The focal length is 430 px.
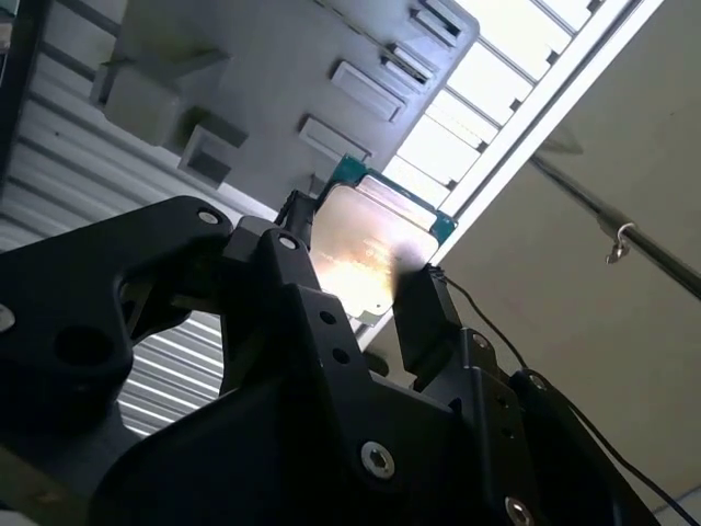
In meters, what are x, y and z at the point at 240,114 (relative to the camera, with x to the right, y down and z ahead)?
(-0.085, -0.115, 0.336)

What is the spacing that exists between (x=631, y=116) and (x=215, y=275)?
137.8 cm

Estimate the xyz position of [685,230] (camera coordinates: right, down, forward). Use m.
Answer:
(1.040, -0.097, 1.329)

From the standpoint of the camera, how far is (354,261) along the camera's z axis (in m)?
0.15

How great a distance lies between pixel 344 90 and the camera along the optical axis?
327 mm

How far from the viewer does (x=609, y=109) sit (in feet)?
3.76

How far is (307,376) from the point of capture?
0.07 meters

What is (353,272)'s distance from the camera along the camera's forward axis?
0.15m

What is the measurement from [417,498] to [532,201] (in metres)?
1.33

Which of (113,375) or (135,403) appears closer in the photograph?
(113,375)

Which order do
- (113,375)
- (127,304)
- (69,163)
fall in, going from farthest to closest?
(69,163), (127,304), (113,375)

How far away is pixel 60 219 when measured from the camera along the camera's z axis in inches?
15.20

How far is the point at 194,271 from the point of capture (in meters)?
0.10

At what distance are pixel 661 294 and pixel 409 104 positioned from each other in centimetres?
151.1

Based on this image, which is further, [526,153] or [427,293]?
[526,153]

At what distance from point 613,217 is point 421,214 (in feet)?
1.55

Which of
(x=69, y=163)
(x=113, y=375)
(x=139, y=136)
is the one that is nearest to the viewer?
(x=113, y=375)

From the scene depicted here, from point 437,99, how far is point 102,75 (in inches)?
9.43

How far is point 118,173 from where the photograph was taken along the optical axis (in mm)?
365

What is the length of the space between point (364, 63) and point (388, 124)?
1.91 inches

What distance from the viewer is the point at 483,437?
7.8 cm

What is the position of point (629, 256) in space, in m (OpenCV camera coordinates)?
(0.889, -0.016, 1.365)

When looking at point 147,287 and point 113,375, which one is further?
point 147,287
